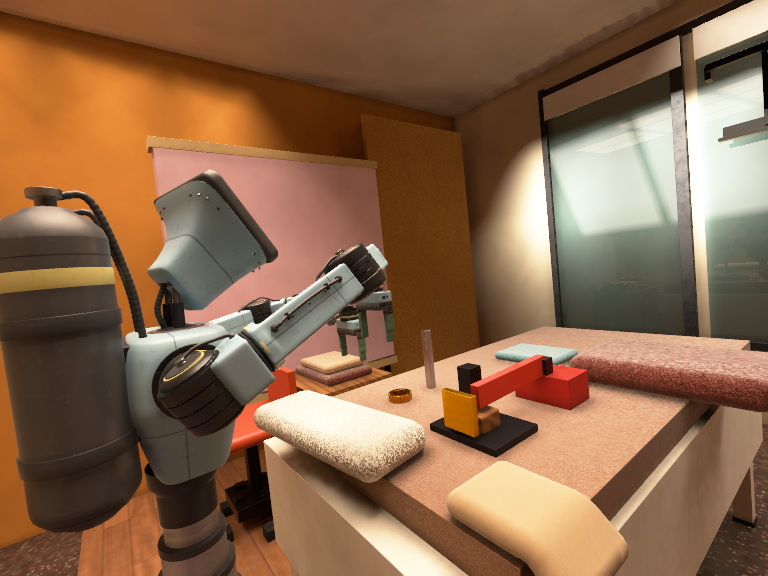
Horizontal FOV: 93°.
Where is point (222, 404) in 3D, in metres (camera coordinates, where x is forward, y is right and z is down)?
(0.508, -0.224, 0.162)

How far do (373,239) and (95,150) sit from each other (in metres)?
1.85

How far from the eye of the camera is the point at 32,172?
2031 mm

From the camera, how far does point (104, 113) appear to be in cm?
222.7

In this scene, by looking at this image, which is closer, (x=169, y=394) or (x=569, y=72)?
(x=169, y=394)

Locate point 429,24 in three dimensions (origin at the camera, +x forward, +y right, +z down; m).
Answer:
(2.446, 0.304, -1.762)

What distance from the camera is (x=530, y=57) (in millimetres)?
2992

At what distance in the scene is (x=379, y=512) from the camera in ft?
2.70

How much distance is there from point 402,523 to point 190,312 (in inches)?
71.29

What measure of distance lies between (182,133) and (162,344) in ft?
7.93

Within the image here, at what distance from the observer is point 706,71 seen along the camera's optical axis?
2251 mm

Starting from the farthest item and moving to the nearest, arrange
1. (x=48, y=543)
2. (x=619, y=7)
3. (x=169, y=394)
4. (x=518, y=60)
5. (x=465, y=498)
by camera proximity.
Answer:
1. (x=518, y=60)
2. (x=619, y=7)
3. (x=48, y=543)
4. (x=465, y=498)
5. (x=169, y=394)

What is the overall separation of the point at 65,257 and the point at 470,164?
3.96m

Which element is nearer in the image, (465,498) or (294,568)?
(465,498)

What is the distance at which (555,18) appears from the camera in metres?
2.52

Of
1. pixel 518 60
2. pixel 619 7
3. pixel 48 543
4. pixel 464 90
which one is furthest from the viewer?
pixel 464 90

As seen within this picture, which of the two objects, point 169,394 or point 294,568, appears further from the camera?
point 294,568

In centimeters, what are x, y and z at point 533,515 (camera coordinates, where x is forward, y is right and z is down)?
(58.1, 23.7, 36.1)

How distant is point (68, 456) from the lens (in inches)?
20.30

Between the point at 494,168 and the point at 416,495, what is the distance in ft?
11.79

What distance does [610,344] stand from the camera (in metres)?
1.38

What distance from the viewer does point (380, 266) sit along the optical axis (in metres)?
0.75

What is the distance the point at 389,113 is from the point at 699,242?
2730 millimetres
